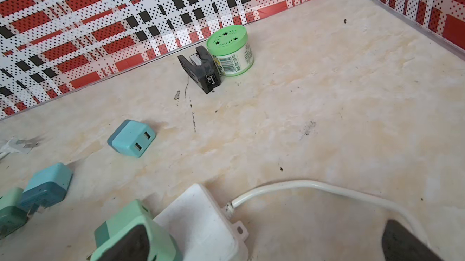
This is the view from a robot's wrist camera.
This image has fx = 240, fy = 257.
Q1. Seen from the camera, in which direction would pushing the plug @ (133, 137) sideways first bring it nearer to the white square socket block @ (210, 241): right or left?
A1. right

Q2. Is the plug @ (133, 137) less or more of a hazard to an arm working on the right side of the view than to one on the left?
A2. less

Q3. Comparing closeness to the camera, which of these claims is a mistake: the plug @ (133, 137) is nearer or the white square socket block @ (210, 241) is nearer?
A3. the plug is nearer

